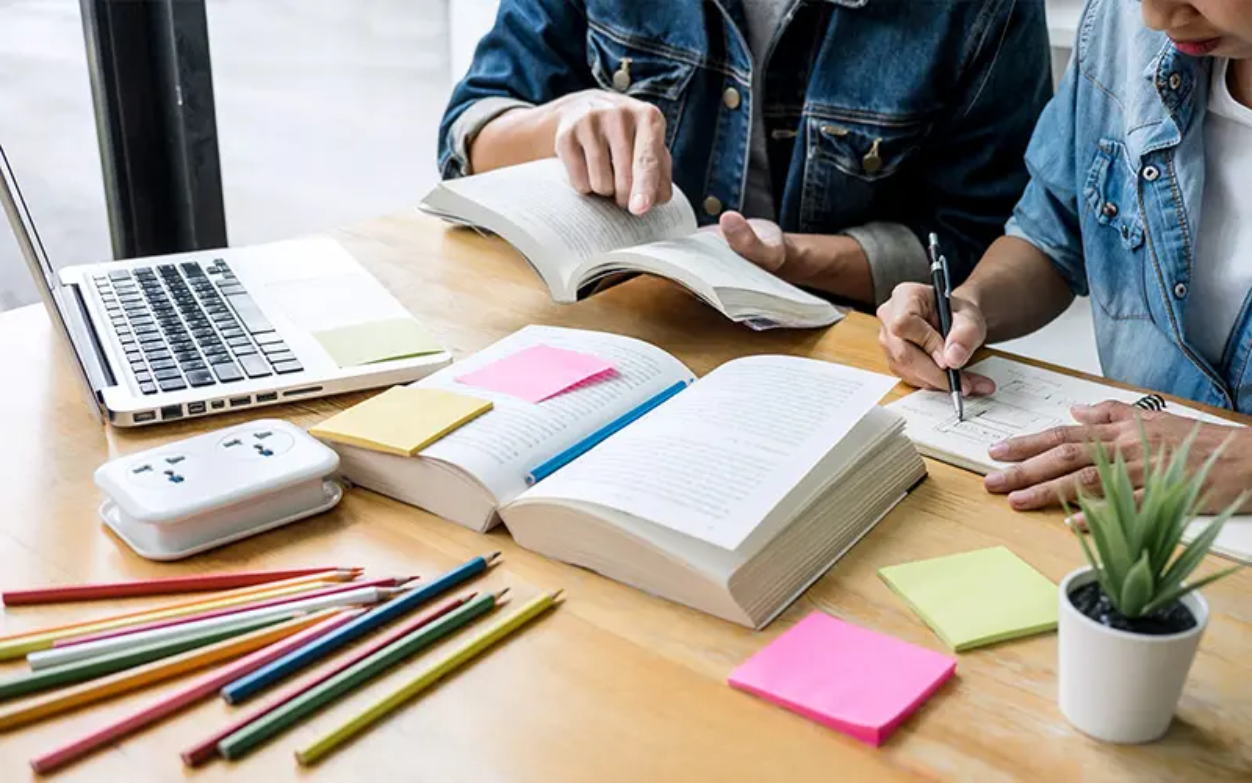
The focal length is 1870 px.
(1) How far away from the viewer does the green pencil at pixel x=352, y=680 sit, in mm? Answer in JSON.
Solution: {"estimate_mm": 785}
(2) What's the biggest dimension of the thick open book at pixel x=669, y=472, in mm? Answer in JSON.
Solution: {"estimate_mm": 287}
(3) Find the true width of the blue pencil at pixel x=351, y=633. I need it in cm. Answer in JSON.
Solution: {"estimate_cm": 0.7}
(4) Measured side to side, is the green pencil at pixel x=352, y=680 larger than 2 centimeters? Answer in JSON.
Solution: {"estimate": false}
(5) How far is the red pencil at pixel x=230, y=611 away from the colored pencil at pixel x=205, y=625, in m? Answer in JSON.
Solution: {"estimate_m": 0.018}
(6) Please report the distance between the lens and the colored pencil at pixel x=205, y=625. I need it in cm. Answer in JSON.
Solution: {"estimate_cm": 80.8}
